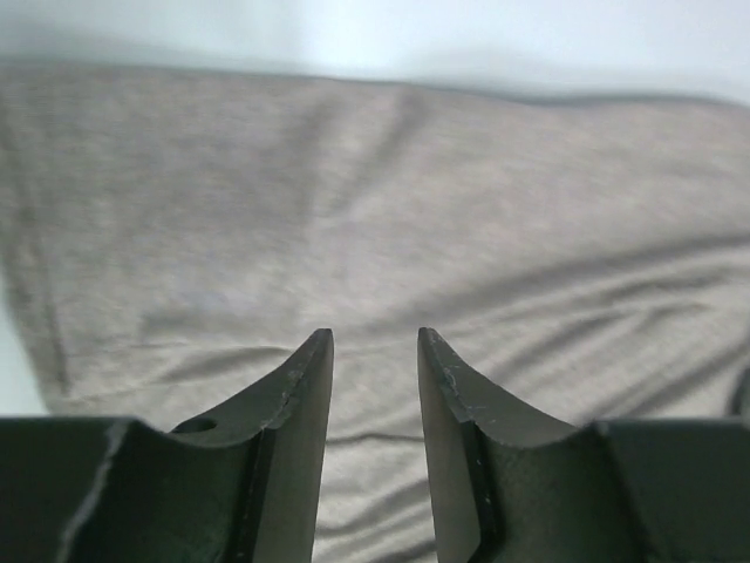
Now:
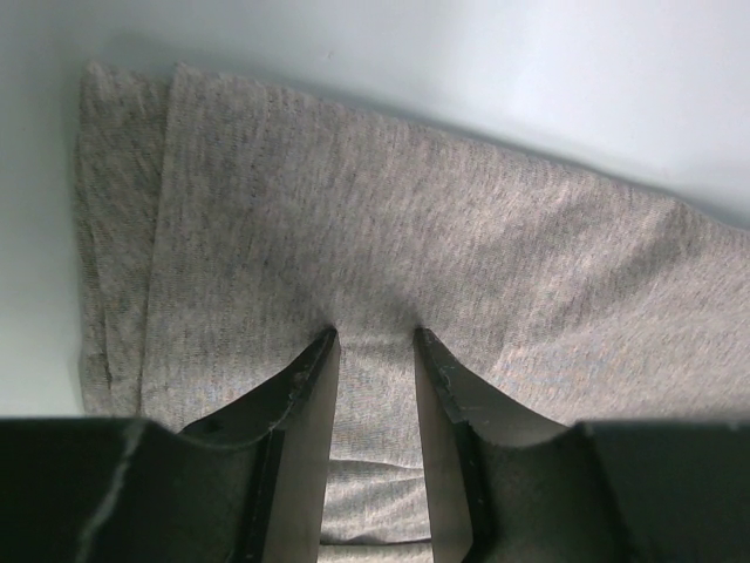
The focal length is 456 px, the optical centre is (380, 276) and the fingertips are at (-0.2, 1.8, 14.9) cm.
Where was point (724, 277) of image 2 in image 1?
[468, 132]
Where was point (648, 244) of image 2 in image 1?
[397, 122]
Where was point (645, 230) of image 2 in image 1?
[388, 112]
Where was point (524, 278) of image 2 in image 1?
[304, 165]
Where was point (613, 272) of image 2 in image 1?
[378, 148]
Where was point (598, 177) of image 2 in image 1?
[328, 82]
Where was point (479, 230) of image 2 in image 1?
[255, 137]
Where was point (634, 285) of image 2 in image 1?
[398, 154]
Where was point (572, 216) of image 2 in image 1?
[322, 113]
